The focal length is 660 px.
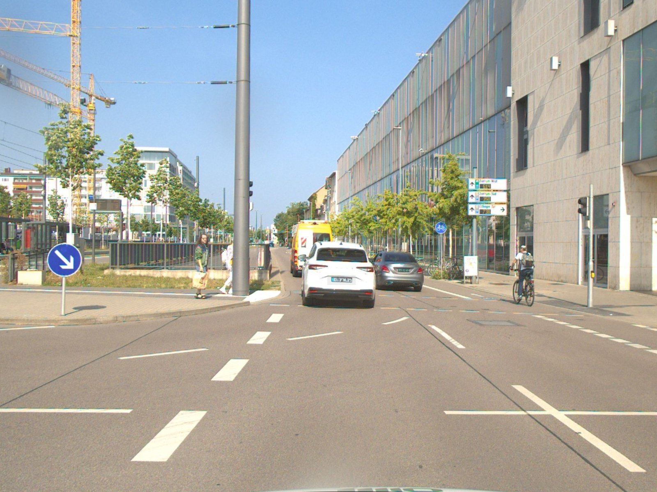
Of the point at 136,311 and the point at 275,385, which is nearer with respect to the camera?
the point at 275,385

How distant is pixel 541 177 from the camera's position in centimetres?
3203

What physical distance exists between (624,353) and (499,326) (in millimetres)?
3598

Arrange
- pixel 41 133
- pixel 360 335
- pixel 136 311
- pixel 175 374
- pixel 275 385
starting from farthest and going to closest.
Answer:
pixel 41 133 → pixel 136 311 → pixel 360 335 → pixel 175 374 → pixel 275 385

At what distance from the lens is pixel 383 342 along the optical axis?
36.7ft

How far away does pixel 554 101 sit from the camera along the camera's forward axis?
30665mm

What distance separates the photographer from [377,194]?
55.8m

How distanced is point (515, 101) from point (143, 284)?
73.5ft

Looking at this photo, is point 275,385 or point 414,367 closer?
point 275,385

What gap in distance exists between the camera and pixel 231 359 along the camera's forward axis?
9.41m

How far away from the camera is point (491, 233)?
47823 millimetres

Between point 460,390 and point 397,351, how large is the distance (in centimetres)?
292

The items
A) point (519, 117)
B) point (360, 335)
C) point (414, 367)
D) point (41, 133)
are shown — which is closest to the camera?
point (414, 367)

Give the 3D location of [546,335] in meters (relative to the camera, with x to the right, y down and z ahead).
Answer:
(4.19, 1.65, 12.57)

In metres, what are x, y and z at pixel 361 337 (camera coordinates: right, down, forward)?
(0.60, 1.56, 11.86)

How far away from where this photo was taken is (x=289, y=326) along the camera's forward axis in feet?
42.7

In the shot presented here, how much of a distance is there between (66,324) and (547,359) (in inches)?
333

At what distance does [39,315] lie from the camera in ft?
42.0

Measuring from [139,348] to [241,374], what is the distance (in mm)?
2662

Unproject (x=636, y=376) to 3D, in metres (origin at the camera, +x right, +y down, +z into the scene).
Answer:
(3.98, 1.61, 8.44)

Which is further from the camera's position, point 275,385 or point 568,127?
point 568,127

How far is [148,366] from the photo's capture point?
28.7 ft

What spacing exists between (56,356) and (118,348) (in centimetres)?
99
